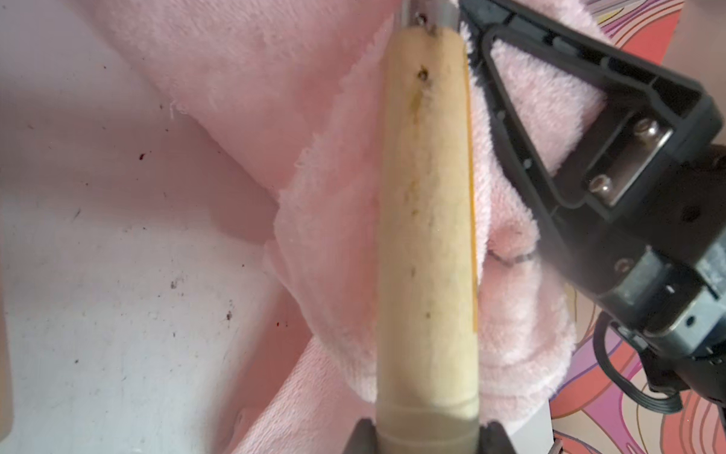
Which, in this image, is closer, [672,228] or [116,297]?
[672,228]

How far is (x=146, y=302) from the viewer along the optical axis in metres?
0.186

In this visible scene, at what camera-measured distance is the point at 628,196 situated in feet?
0.370

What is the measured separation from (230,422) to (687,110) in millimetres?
223

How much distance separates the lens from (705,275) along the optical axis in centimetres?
9.6

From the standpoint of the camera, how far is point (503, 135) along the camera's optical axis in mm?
116

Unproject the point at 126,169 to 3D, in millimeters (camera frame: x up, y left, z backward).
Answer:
(23, 97, -187)

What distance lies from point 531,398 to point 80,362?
0.162 m

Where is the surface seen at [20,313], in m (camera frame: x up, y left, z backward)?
(-0.027, 0.112, -0.155)

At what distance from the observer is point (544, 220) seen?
4.52 inches

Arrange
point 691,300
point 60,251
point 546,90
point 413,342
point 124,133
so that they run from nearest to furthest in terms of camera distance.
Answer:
point 413,342
point 691,300
point 546,90
point 60,251
point 124,133

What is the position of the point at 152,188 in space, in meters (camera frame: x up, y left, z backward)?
(0.016, 0.091, -0.194)

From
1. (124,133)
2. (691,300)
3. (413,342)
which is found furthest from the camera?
(124,133)

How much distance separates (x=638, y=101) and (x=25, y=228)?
208 mm

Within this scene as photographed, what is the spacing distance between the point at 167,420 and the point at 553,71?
0.197 metres

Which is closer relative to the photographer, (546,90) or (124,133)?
(546,90)

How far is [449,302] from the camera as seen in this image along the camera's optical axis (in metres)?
0.078

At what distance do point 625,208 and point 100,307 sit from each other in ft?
0.629

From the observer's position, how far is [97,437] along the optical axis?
6.56 inches

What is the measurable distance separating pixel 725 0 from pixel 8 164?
0.257 meters

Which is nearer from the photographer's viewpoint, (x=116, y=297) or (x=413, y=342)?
(x=413, y=342)

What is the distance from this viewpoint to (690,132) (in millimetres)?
109

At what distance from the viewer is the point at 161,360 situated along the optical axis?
187 millimetres
